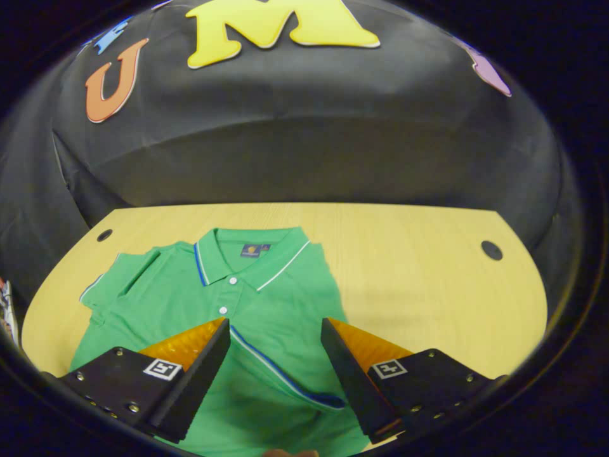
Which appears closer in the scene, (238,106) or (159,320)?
(159,320)

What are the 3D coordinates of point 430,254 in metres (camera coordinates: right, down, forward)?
(0.191, 0.042, 0.260)

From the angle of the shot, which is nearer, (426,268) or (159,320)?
(159,320)

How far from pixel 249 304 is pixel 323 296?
8.5 cm

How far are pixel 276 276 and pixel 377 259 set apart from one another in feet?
0.45

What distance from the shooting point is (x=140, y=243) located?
30.6 cm

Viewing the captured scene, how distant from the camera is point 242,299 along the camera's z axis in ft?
0.70

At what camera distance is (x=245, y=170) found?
14.24 inches

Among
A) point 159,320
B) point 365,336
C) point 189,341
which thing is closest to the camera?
point 189,341

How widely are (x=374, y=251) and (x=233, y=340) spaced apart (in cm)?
22.1

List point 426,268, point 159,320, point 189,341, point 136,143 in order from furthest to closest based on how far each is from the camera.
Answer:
point 136,143, point 426,268, point 159,320, point 189,341

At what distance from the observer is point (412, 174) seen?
33.3cm

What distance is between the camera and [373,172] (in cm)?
34.4

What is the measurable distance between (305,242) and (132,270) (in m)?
0.30

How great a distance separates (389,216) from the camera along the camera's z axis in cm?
34.3

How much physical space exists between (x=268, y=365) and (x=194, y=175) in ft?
1.34

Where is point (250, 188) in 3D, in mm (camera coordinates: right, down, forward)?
(-105, -91, 388)

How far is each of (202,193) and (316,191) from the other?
0.25 m

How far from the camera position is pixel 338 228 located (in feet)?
1.06

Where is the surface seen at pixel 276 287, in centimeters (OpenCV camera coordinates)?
(-3.3, 8.0, 23.3)

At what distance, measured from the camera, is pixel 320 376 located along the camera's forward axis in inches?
5.53

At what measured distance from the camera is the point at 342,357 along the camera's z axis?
95 mm

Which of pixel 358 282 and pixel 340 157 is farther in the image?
pixel 340 157
